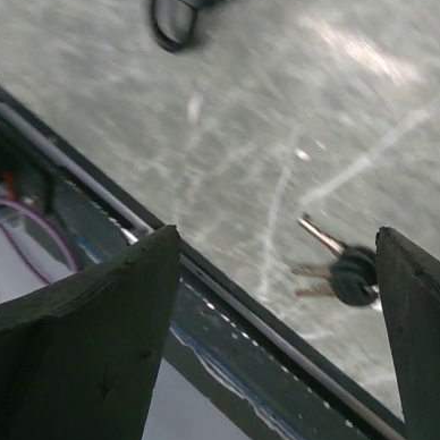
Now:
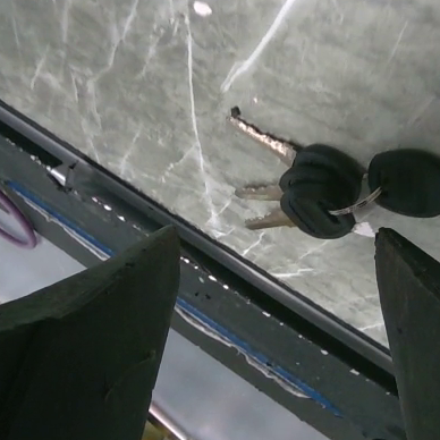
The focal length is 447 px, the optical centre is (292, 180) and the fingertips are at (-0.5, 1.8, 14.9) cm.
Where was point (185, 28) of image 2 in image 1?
[285, 162]
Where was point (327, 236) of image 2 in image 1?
[356, 305]
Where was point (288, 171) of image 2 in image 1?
[338, 260]
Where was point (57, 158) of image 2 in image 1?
[132, 223]
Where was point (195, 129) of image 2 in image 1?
[271, 223]
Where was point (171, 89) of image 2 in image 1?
[262, 194]
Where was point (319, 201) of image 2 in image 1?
[357, 278]
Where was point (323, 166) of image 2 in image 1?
[362, 259]
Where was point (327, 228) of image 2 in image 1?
[357, 299]
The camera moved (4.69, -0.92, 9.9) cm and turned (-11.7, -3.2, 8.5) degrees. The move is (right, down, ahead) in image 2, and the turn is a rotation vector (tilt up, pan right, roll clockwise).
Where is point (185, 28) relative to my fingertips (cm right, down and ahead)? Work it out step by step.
Same point in image 1: (285, 162)
Lens distortion: small
Without the rotation = (285, 162) rotated by (11.7, 3.2, -8.5) degrees = (301, 68)
Parallax in x = 301 - 185 = 116 px
Pixels from centre = 301 - 292 = 9 px
Depth = (focal length * move right - pixels from centre * move ahead) / parallax = (447 * 4.69 - 9 * 9.9) / 116 = (2096.43 - 89.1) / 116 = 2007.33 / 116 = 17.3 cm
Right of the camera = (x - centre x) * depth / focal length = (185 - 292) * 17.3 / 447 = -4.1 cm
Down from the camera = (y - centre y) * depth / focal length = (28 - 180) * 17.3 / 447 = -5.9 cm
From the fingertips = (right, down, depth) - fingertips = (-4.1, -5.9, 17.3) - (-0.5, 1.8, 14.9) = (-3.6, -7.7, 2.4) cm
Would the fingertips close on that exact spot? no
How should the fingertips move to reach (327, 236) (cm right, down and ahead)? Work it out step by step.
Same point in image 1: (356, 305)
Lens distortion: small
Without the rotation = (356, 305) rotated by (11.7, 3.2, -8.5) degrees = (390, 199)
Parallax in x = 390 - 327 = 63 px
Pixels from centre = 390 - 292 = 98 px
Depth = (focal length * move right - pixels from centre * move ahead) / parallax = (447 * 4.69 - 98 * 9.9) / 63 = (2096.43 - 970.2) / 63 = 1126.23 / 63 = 17.9 cm
Right of the camera = (x - centre x) * depth / focal length = (327 - 292) * 17.9 / 447 = 1.4 cm
Down from the camera = (y - centre y) * depth / focal length = (236 - 180) * 17.9 / 447 = 2.2 cm
From the fingertips = (right, down, depth) - fingertips = (1.4, 2.2, 17.9) - (-0.5, 1.8, 14.9) = (1.9, 0.4, 3.0) cm
Would the fingertips close on that exact spot? no
